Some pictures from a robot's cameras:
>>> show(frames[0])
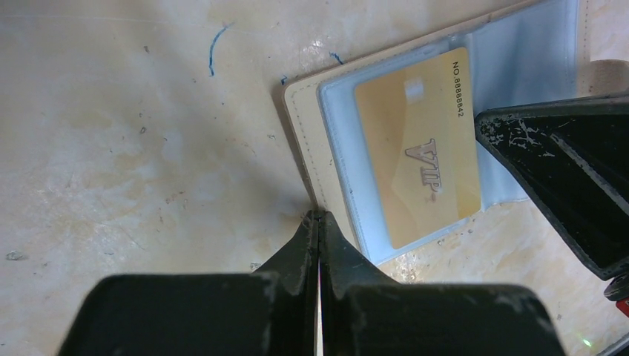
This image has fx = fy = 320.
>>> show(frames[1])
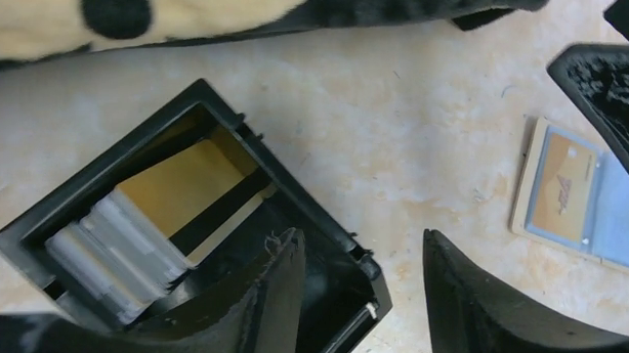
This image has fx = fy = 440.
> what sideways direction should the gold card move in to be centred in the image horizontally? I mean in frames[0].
left
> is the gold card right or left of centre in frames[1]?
right
